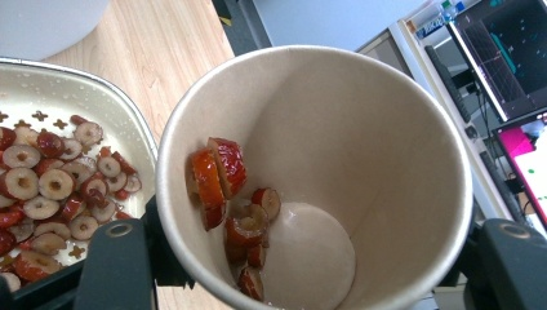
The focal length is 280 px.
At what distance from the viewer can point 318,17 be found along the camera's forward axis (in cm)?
149.2

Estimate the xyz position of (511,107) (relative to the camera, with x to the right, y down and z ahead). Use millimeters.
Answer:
(1221, -239, 1422)

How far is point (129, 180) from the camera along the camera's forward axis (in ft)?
0.629

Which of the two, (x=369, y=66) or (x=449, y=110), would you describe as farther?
(x=449, y=110)

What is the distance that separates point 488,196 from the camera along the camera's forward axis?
43.78 inches

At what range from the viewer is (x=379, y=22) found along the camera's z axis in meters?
1.314

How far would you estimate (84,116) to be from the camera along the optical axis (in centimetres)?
19.0

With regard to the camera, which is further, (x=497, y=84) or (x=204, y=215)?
(x=497, y=84)

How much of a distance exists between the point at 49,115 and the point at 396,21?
1418mm

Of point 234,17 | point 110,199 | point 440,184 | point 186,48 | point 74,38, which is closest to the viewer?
point 440,184

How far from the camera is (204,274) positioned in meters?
0.058

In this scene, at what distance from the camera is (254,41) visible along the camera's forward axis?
1722mm

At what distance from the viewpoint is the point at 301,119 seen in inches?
4.93

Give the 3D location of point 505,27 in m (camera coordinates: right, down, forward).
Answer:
(1.136, -0.620, 1.362)

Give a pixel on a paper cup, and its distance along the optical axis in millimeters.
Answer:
(316,175), 149 millimeters

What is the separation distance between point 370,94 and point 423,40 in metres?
1.709

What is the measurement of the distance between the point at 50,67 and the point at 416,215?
0.677 feet

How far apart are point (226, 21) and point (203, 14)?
1.216 metres
